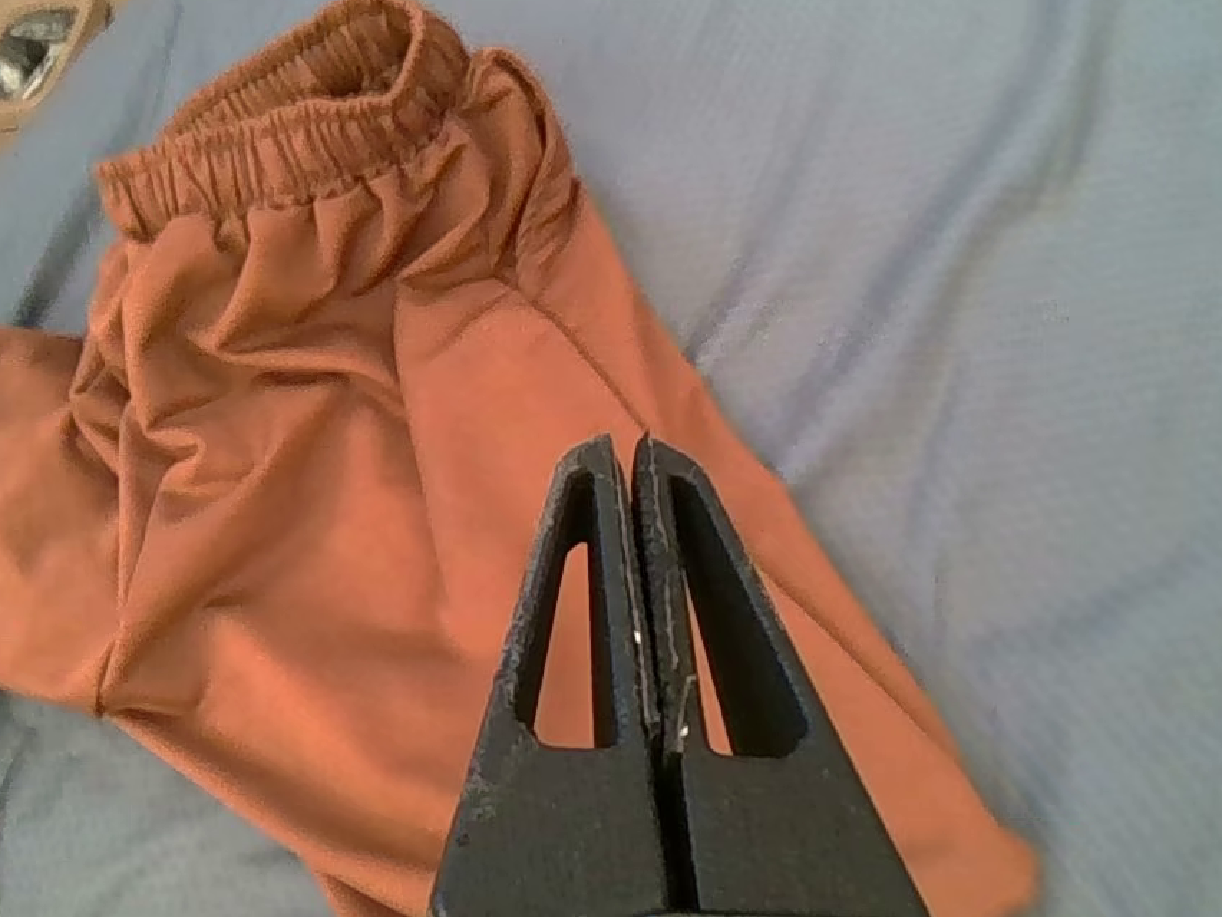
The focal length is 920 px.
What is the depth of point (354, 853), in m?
0.34
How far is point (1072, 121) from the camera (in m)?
0.39
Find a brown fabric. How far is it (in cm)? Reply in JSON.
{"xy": [180, 514], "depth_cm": 39.4}
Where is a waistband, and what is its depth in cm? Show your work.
Pixel: (320, 112)
Endpoints: (125, 234), (452, 29)
Span in pixels = sqrt((452 - 125)**2 + (234 - 29)**2) = 386 px
True span ~ 16.7 cm
Depth = focal length * true span / span in pixels = 920 * 16.7 / 386 = 39.8 cm
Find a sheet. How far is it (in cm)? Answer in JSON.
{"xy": [1034, 220], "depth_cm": 38.4}
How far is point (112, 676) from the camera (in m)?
0.37
